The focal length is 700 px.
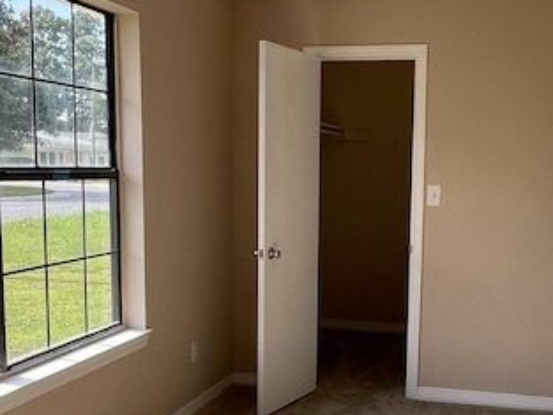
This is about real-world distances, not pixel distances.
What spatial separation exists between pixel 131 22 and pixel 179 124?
0.56 m

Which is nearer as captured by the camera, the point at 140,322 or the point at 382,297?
the point at 140,322

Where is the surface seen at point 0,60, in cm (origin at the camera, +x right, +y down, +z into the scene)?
(-95, -50, 261)

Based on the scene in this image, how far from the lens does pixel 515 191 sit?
3.77 meters

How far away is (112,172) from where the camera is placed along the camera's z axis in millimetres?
3235

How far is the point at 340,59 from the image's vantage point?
4115 millimetres

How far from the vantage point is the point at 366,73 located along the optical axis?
5659 millimetres

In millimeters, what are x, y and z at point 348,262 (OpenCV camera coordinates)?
(611, 460, 5766)

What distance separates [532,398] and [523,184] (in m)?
1.22

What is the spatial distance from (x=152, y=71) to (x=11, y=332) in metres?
1.37

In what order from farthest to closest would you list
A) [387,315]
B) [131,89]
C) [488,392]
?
1. [387,315]
2. [488,392]
3. [131,89]

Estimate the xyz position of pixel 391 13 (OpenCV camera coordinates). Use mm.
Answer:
(652, -1084, 3957)

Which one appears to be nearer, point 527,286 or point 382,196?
point 527,286

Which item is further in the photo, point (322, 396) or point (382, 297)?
point (382, 297)

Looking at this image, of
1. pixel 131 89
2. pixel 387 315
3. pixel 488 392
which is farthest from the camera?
pixel 387 315

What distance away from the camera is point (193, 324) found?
12.5 ft

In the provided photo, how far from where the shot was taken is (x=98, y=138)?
3.21 metres

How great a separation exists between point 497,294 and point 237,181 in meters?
1.69

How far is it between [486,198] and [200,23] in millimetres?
1815

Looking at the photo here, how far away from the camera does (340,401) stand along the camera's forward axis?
12.9 ft

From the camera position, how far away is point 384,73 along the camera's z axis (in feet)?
18.5

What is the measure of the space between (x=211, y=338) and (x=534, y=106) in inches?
88.0

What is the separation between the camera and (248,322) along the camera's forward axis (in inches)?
170
